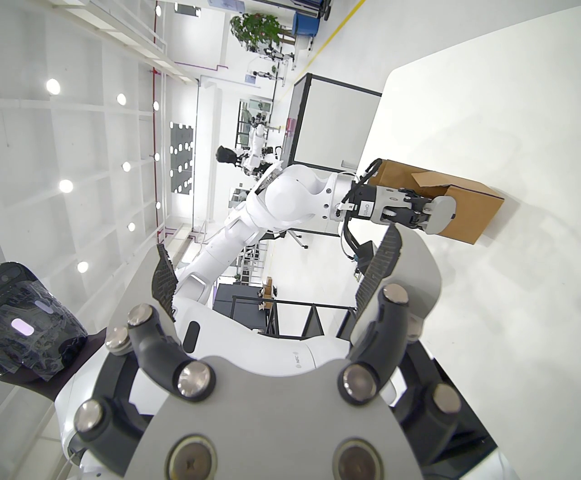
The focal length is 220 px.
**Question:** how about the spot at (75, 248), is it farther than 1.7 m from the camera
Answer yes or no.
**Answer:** Yes.

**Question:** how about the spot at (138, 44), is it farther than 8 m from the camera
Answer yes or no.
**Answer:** No.

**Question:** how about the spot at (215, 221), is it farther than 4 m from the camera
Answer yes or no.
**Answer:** Yes.

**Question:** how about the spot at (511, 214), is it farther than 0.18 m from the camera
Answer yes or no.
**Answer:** Yes.

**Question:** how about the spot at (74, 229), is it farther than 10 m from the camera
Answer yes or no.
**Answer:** No.

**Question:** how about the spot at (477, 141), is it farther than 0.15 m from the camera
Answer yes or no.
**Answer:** Yes.

